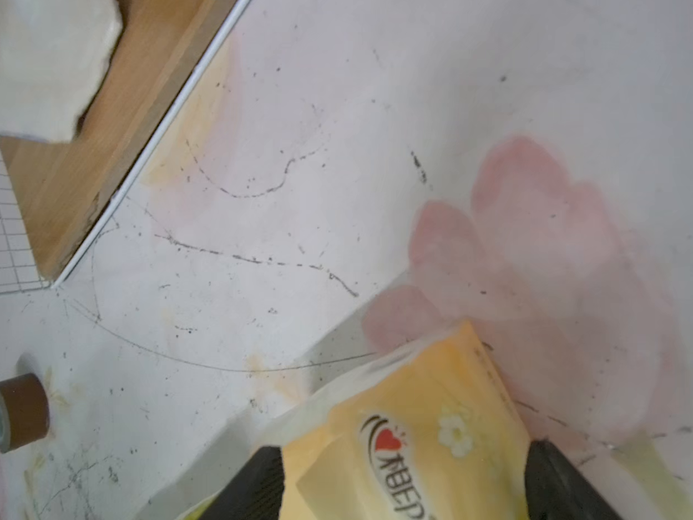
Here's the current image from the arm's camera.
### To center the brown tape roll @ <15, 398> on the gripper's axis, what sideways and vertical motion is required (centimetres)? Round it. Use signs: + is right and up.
(-33, -16)

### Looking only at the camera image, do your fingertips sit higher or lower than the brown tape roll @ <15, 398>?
lower

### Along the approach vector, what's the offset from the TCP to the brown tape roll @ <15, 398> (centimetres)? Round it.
16

